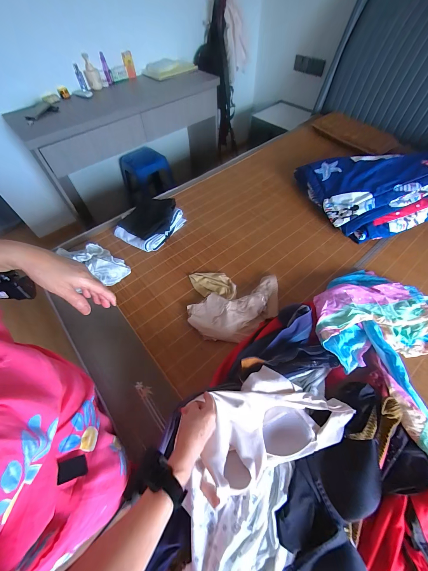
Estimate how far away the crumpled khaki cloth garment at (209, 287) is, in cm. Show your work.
Edge pixels: (191, 283), (236, 286)
Real size ≈ 16.8 cm
Apparent size = √((236 - 191)² + (286 - 283)²) = 45 px
Focal length ≈ 230 px
Depth = focal length · real size / apparent size = 230 · 16.8 / 45 = 85.9 cm
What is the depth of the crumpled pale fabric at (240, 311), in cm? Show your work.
Edge pixels: (187, 320), (278, 291)
Real size ≈ 32.4 cm
Apparent size = √((278 - 187)² + (320 - 291)²) = 96 px
Depth = focal length · real size / apparent size = 230 · 32.4 / 96 = 77.6 cm
